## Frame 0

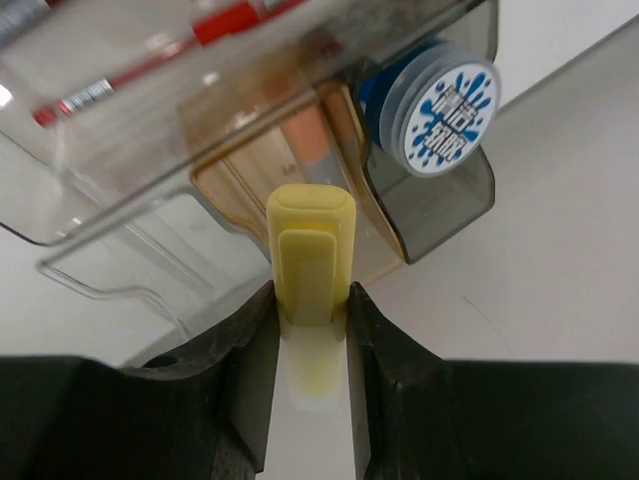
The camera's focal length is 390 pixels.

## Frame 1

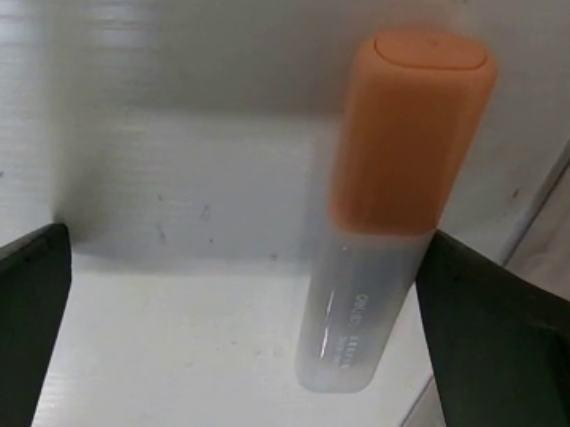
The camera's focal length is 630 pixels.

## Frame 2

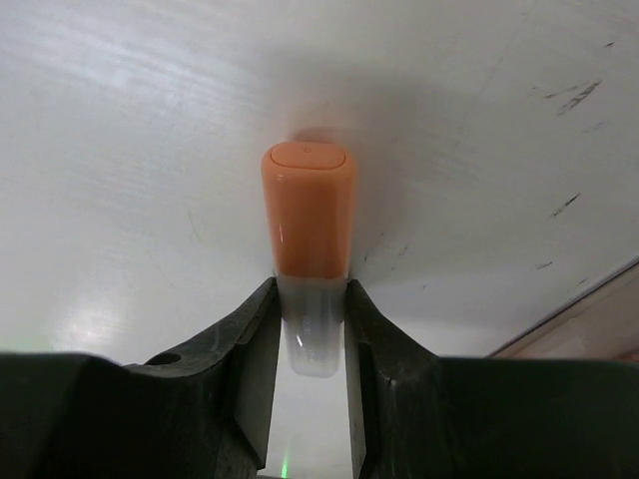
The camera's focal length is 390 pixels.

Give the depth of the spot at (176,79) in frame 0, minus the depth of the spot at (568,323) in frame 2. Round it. 3 centimetres
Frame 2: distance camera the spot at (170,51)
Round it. 9 centimetres
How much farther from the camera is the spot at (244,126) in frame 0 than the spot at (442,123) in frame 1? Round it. 6 centimetres
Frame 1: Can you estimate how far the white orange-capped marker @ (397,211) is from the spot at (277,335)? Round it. 7 centimetres
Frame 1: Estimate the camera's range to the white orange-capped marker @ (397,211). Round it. 12 centimetres
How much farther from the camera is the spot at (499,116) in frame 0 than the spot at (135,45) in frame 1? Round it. 24 centimetres
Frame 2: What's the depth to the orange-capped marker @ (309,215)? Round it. 10 centimetres
